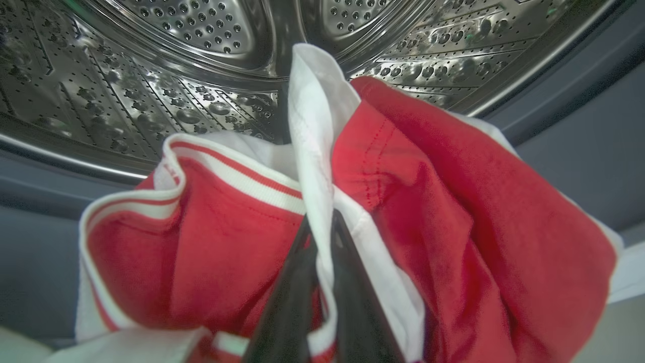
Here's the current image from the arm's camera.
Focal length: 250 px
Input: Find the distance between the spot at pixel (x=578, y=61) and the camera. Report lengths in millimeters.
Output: Roughly 96 mm.
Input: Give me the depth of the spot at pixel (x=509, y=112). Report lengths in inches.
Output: Depth: 4.6 in.
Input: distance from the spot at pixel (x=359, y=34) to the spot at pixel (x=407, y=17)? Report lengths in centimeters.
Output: That's roughly 6.8 cm.
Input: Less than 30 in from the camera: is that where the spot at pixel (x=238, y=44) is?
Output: Yes
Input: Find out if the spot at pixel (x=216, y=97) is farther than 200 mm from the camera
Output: Yes
